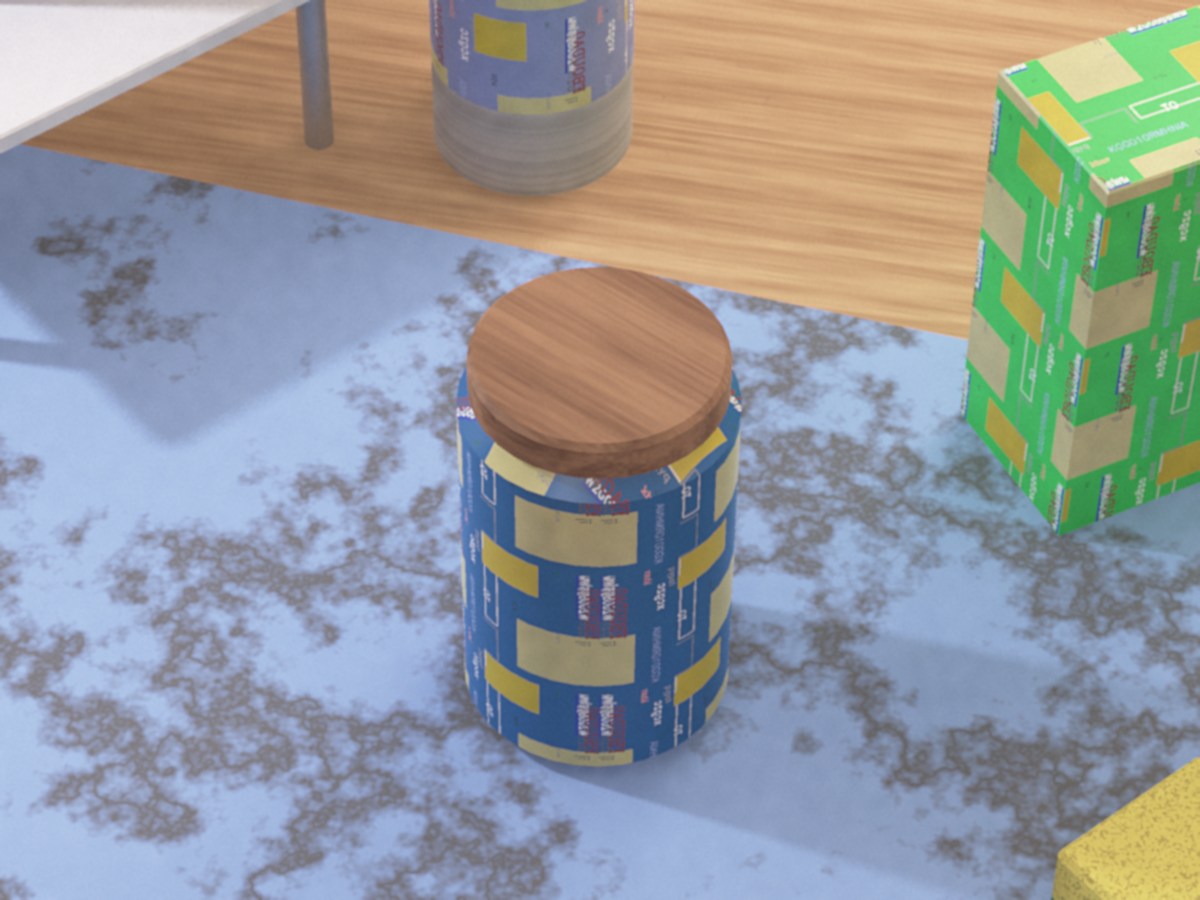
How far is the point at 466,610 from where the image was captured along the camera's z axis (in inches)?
44.80

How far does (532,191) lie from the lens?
1.342 meters

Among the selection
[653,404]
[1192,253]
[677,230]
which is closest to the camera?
[653,404]

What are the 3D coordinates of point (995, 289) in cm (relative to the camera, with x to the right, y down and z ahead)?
(13.3, -5.4, 120.5)

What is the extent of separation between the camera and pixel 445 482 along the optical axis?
1239 millimetres

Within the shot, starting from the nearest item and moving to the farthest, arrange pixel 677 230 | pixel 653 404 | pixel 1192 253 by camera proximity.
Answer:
pixel 653 404 < pixel 1192 253 < pixel 677 230

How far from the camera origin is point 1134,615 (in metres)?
1.198

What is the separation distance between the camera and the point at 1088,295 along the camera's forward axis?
114.5 cm

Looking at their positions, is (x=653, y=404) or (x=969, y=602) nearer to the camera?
(x=653, y=404)

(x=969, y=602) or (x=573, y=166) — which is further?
(x=573, y=166)

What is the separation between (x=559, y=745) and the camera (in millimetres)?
1139

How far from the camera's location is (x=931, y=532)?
1.224 m

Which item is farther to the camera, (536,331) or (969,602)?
(969,602)

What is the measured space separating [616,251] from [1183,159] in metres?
0.268

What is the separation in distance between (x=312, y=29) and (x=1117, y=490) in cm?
34.3

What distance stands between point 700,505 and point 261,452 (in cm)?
22.9

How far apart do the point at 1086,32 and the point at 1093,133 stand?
293 mm

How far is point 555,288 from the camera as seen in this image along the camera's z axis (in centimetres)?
109.2

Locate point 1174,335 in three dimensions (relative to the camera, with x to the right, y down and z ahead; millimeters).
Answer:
(189, -38, 1176)

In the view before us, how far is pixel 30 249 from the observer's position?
1321 mm

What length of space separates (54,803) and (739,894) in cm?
22.0

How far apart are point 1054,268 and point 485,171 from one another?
266mm

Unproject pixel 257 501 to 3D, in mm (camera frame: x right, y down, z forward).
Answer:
(-118, 18, 1232)
